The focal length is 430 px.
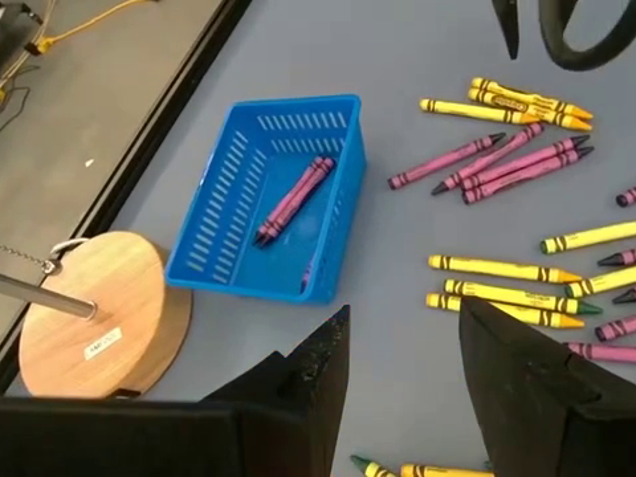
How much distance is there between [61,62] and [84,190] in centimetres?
99.8

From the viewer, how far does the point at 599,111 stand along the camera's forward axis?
0.929 ft

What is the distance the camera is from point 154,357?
321 millimetres

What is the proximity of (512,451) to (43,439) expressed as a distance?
0.07 m

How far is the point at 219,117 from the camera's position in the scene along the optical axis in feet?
1.44

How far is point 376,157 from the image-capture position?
1.121 ft

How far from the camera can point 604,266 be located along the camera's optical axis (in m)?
0.24

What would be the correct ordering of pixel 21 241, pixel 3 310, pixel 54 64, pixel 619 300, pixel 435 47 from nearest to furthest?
pixel 619 300
pixel 435 47
pixel 3 310
pixel 21 241
pixel 54 64

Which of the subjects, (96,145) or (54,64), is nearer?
(96,145)

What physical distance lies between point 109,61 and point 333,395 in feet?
8.50

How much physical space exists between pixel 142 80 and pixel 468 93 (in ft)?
6.81

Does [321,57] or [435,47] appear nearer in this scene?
[435,47]

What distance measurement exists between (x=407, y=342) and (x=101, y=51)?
8.506 ft

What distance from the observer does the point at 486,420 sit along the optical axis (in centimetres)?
8.3

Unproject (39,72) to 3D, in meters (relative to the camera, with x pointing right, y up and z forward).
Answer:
(-1.524, 0.914, 2.485)

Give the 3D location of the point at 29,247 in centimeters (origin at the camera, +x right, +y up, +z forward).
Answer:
(-119.1, -3.6, 187.6)

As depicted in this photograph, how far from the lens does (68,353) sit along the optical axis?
0.34 m

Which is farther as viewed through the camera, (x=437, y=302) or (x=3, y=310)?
(x=3, y=310)

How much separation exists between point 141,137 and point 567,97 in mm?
387

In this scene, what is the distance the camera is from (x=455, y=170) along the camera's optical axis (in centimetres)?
31.0

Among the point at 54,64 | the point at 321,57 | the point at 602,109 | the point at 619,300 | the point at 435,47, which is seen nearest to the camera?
the point at 619,300

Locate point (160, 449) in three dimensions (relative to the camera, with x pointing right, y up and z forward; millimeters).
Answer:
(-13, -18, 37)

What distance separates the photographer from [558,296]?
244mm
